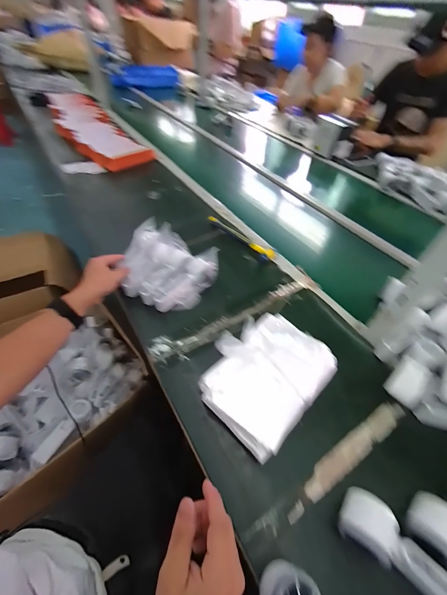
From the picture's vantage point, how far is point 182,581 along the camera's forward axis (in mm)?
229

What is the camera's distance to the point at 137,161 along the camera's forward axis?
1044 millimetres

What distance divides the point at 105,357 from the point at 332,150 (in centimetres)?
131.3

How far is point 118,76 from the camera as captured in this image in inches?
74.14

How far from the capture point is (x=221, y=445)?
16.84 inches

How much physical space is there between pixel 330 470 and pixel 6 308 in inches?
44.07

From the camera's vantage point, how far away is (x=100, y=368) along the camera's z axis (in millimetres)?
828

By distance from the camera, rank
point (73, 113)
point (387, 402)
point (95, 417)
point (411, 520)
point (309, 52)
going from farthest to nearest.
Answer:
point (309, 52), point (73, 113), point (95, 417), point (387, 402), point (411, 520)

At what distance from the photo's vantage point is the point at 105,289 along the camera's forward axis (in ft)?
1.729

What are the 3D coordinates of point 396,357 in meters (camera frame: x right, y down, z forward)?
(0.335, 0.117, 0.500)

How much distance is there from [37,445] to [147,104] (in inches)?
85.86

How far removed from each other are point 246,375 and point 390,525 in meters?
0.258

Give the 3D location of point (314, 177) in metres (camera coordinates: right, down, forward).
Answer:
(0.489, -0.646, 1.396)

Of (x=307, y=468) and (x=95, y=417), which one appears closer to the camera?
(x=307, y=468)

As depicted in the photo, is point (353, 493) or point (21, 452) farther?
point (21, 452)

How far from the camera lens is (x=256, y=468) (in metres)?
0.397

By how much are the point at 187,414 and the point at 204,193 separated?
845 millimetres

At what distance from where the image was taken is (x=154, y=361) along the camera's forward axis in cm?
50.1

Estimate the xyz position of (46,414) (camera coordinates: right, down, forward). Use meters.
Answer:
(-0.502, 0.331, 0.732)

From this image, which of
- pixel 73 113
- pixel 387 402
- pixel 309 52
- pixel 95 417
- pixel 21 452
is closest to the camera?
pixel 387 402

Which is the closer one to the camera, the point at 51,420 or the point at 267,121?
the point at 51,420

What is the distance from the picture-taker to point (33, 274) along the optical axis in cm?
122.0

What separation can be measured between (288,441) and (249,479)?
0.084 meters
